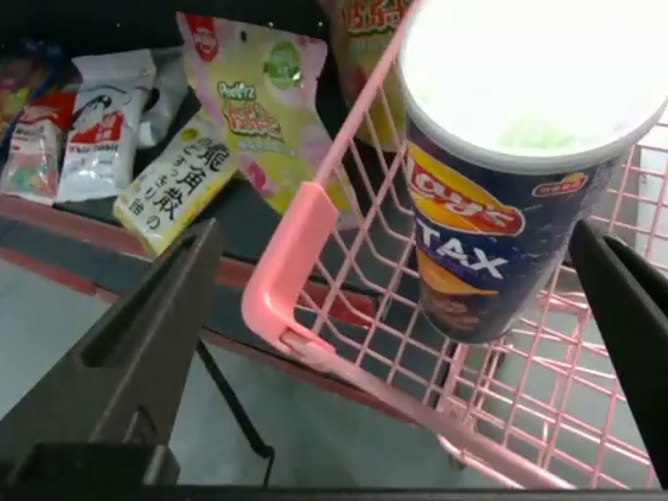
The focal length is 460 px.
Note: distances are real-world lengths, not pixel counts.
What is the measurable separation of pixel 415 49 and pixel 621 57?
0.052 m

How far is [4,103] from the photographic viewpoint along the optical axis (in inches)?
30.15

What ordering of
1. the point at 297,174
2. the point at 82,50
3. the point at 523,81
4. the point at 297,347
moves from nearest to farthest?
the point at 523,81, the point at 297,347, the point at 297,174, the point at 82,50

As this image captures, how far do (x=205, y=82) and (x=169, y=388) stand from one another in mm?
371

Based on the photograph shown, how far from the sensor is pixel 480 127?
112 millimetres

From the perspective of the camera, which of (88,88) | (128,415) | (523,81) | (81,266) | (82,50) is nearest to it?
(128,415)

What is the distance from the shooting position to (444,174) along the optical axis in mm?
134

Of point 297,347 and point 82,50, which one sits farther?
point 82,50

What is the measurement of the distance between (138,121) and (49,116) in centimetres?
15.5

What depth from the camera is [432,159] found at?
133mm

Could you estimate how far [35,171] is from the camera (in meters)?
0.670

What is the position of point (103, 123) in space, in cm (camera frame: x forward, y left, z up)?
(62.2, 30.3, 16.8)

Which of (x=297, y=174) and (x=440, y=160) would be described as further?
(x=297, y=174)

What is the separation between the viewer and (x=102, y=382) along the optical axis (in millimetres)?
73

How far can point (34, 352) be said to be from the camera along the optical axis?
4.030ft

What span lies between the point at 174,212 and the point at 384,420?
54.4 centimetres

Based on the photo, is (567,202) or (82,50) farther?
(82,50)

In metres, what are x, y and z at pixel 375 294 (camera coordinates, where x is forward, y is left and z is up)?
(0.429, -0.038, -0.041)

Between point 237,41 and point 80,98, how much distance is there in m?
0.412

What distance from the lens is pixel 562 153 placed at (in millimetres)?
105

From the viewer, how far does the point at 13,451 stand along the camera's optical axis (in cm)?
6.3

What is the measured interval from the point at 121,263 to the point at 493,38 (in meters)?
1.136

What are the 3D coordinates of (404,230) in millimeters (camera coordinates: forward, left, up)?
(446, -68, 20)
